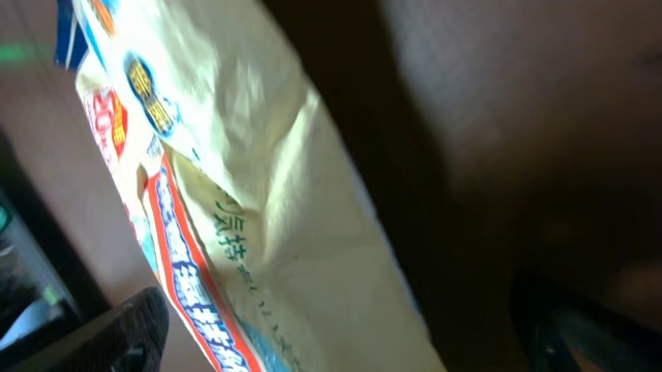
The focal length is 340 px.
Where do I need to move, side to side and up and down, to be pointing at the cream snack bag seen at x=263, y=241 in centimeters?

Move the gripper 1.6 cm left and 2.4 cm up.

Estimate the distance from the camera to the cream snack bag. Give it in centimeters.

I'd say 8.2 cm.

